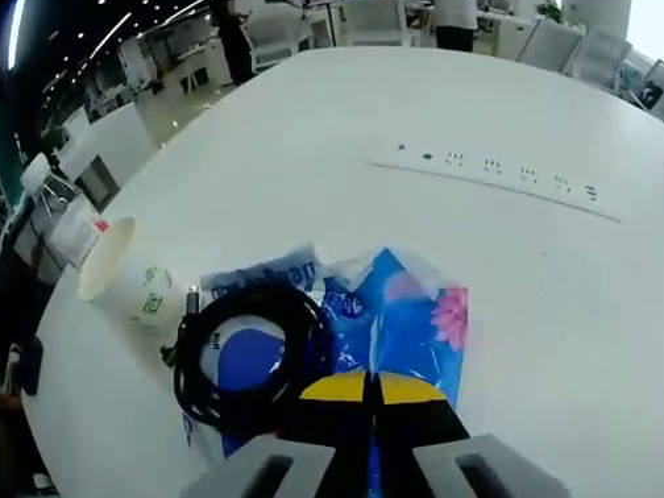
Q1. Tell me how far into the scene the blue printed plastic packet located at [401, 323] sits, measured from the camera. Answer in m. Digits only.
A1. 0.140

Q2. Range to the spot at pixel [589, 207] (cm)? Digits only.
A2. 19.5

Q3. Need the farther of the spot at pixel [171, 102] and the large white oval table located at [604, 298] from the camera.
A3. spot at pixel [171, 102]

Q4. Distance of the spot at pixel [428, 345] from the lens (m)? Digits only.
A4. 0.133

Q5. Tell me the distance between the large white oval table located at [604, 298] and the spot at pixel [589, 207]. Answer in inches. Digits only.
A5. 4.4

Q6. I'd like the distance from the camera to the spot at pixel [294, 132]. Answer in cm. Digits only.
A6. 36.7

